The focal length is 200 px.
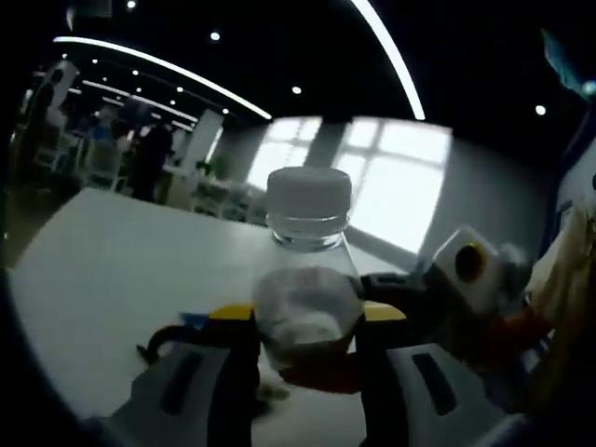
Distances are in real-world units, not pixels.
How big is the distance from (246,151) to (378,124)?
3.616 metres

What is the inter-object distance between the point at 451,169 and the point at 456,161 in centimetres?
13.6

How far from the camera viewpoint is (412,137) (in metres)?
2.304

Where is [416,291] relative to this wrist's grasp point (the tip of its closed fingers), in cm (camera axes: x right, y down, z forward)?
(9.5, 1.0, 1.4)

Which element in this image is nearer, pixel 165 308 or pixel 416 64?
pixel 165 308

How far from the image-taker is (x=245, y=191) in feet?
9.444

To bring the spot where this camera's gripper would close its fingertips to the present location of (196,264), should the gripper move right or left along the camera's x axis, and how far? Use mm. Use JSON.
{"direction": "left", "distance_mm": 322}

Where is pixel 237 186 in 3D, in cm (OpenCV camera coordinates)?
(-98.6, -45.9, 274.8)

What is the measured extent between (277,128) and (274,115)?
0.554 m

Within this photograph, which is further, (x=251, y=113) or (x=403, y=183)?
(x=251, y=113)

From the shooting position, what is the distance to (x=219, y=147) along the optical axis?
6426mm

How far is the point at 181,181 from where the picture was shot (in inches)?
101.48

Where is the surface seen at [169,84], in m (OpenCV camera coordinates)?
(-3.303, -3.259, 3.114)

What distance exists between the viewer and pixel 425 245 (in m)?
2.026

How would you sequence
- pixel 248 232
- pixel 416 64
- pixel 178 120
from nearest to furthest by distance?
pixel 248 232
pixel 416 64
pixel 178 120

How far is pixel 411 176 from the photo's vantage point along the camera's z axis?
2.269 m

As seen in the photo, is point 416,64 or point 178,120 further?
point 178,120

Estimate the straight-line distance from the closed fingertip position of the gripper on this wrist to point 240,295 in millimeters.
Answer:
415

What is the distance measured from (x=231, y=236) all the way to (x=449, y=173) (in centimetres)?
244.3

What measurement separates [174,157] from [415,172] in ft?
21.644

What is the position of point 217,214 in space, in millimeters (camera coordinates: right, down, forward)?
(-1206, -48, 2525)

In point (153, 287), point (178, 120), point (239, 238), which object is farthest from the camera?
point (178, 120)

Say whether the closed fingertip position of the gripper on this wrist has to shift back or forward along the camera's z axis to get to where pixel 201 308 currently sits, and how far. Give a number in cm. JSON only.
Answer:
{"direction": "forward", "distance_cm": 22.6}

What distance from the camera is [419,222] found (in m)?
2.118

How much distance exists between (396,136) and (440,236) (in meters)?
1.513

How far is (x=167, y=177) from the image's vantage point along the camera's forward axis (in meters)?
2.490

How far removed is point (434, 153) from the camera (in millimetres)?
2078
